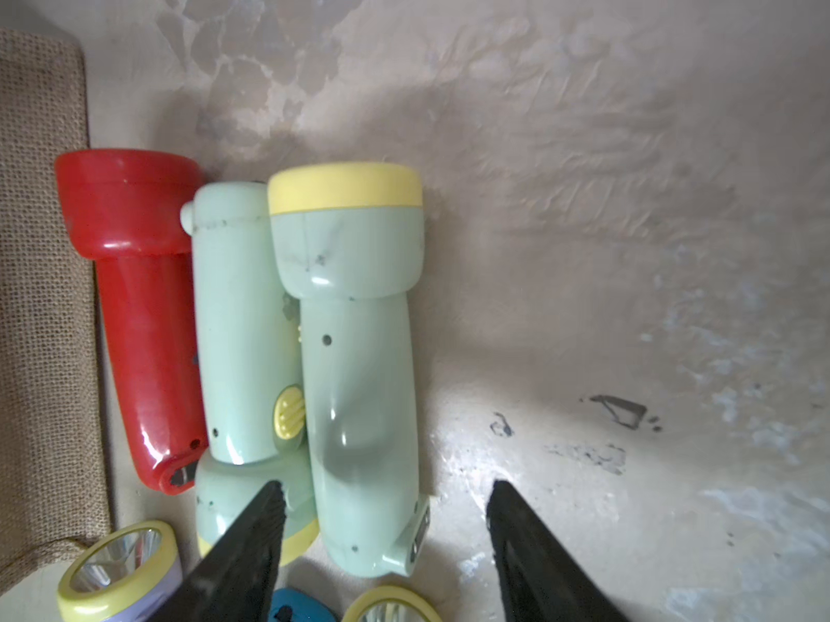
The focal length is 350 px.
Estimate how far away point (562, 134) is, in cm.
10.8
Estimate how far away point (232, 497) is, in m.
0.11
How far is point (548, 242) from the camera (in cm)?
11.3
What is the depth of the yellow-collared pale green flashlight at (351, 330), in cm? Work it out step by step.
Actual size ≈ 11.9 cm
Edge pixels: (344, 163), (363, 577)
Size in the image = √((363 - 344)² + (577 - 163)²) = 414 px
Distance = focal length × actual size / size in the image = 350 × 11.9 / 414 = 10.1 cm
